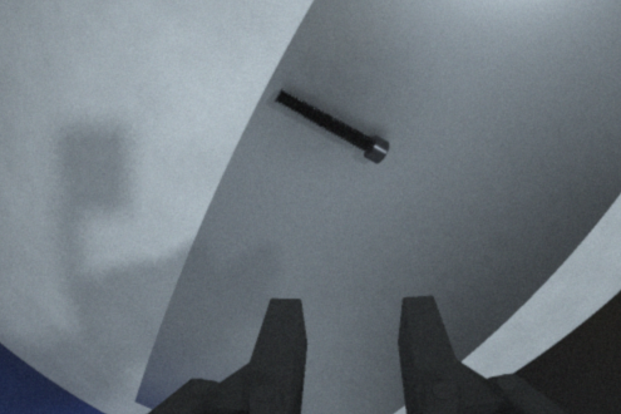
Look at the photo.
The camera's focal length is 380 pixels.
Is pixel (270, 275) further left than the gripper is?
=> Yep.
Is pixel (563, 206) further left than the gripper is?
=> Nope.
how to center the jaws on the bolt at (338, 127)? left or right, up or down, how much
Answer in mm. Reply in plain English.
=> The end effector points straight at the bolt at (338, 127) after shifting 6 mm to the left and 29 mm up.
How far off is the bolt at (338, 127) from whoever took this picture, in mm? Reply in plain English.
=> Seen from the camera, the bolt at (338, 127) lies at a depth of 174 mm.
